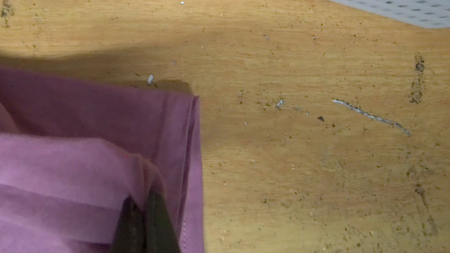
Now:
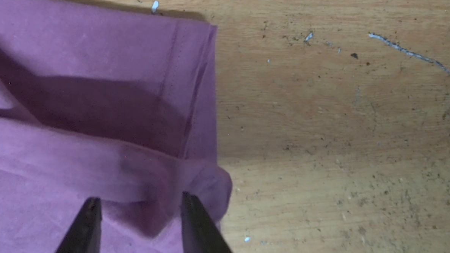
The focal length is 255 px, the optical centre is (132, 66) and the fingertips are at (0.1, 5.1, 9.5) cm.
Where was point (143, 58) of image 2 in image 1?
[140, 122]
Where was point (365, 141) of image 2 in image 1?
[336, 196]
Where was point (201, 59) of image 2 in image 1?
[187, 123]
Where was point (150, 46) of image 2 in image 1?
[145, 111]
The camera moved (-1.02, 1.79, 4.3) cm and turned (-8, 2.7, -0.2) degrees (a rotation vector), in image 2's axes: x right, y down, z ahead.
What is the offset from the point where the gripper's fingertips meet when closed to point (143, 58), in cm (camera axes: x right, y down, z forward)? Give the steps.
Match in image 1: (140, 122)
Lens distortion: small, but non-square pixels can throw off triangulation
Depth by eye ~ 15.7 cm
Right of the camera = (x - centre x) * depth / focal length = (143 - 132) * 15.7 / 255 = 0.7 cm
Down from the camera = (y - centre y) * depth / focal length = (58 - 66) * 15.7 / 255 = -0.5 cm
Offset = (right, down, depth) - fingertips = (0.7, -0.5, 15.7) - (0.1, 5.1, 9.5) = (0.6, -5.6, 6.2) cm
Would the fingertips close on that exact spot? no
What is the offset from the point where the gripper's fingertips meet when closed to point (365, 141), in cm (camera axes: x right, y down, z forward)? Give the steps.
Match in image 1: (336, 196)
Lens distortion: small
Corrected for the turn = (336, 196) rotated by (8, -2.7, 0.2) degrees = (306, 151)
Shift in x = 306 - 365 = -59 px
Pixels from centre = 306 - 132 = 174 px
Depth = (focal length * move right - pixels from centre * move ahead) / shift = (255 * (-1.02) - 174 * 4.3) / (-59) = (-260.1 - 748.2) / (-59) = -1008.3 / (-59) = 17.1 cm
Right of the camera ~ 15.7 cm
Down from the camera ~ 4.7 cm
Offset = (right, down, depth) - fingertips = (15.7, 4.7, 17.1) - (0.1, 5.1, 9.5) = (15.6, -0.4, 7.6) cm
Would the fingertips close on that exact spot? no
